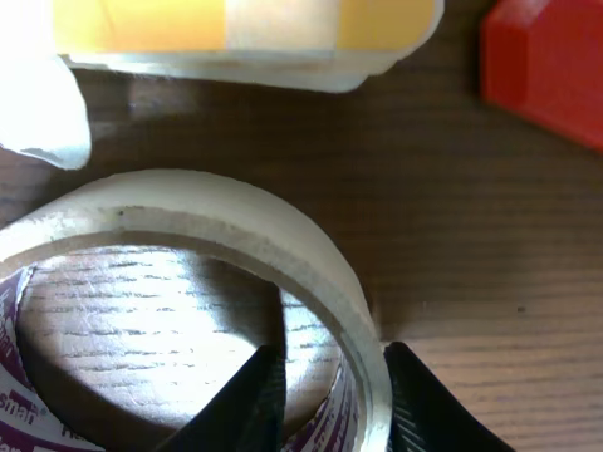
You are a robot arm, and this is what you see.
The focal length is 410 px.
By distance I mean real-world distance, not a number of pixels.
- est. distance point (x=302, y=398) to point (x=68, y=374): 5.8 cm.
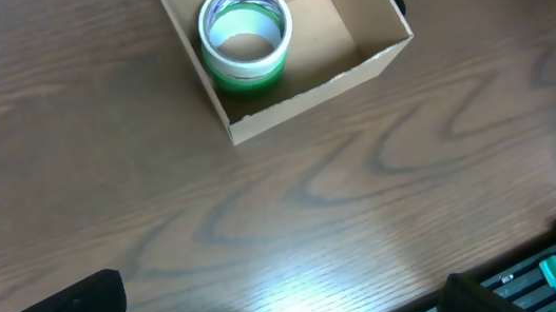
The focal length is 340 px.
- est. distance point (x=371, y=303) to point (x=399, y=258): 5.8 cm.
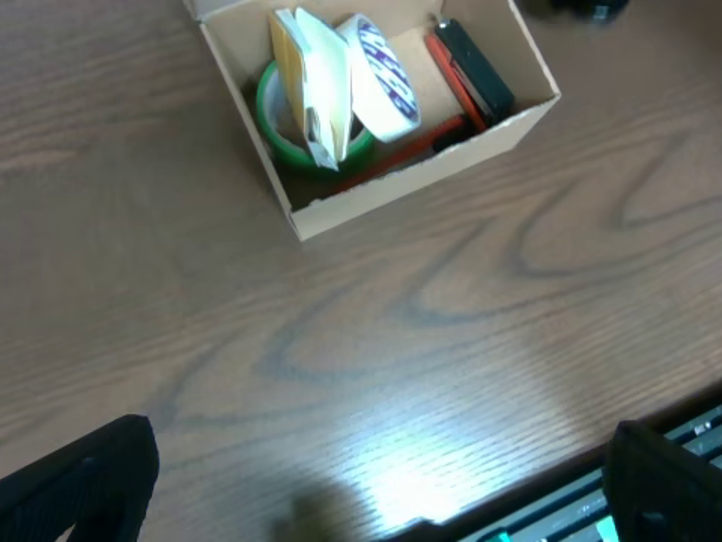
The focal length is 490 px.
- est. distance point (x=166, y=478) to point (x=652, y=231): 43.5 cm.
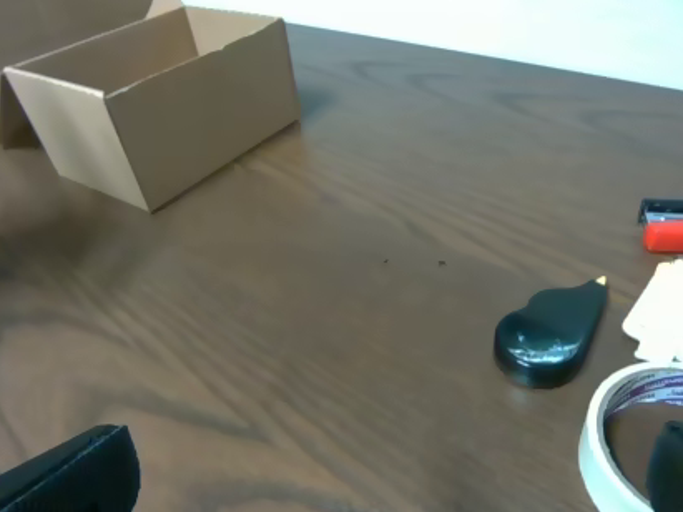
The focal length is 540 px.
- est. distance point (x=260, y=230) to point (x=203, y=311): 8.9 cm.
